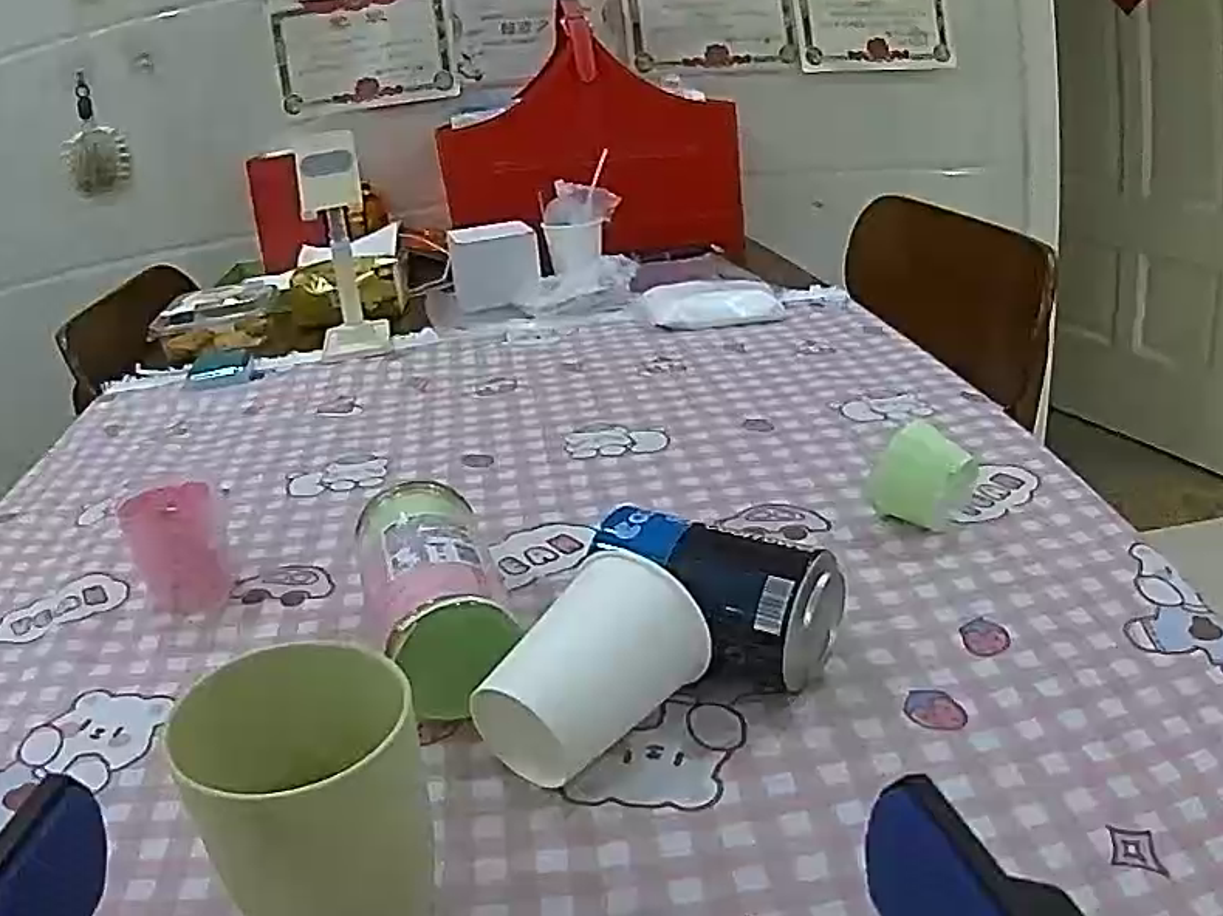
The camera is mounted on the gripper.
If the green cup at (293, 749) gets towed away from the middle of the image, which side goes first, right or left?
Answer: Left.
Which direction of camera yaw, right or left, would bring the green cup at (293, 749) closer to the middle of the image?
Answer: Left.
